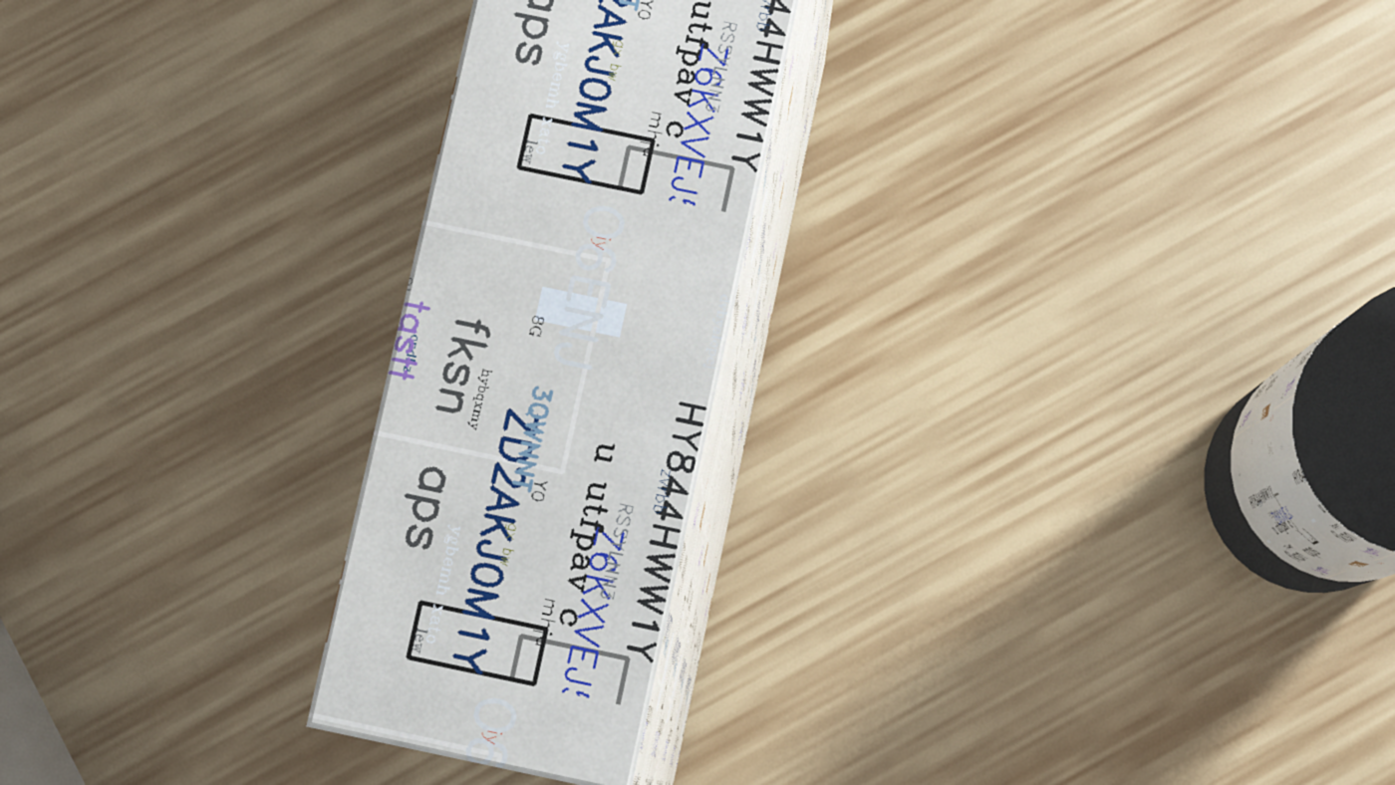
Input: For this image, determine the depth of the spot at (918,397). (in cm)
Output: 73.2 cm
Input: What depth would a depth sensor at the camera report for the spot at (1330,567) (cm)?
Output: 66.2 cm
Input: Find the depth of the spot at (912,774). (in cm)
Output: 71.7 cm
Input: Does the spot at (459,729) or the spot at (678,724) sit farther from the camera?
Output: The spot at (678,724)
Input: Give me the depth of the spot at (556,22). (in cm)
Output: 42.8 cm
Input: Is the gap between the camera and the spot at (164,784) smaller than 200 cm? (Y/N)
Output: Y
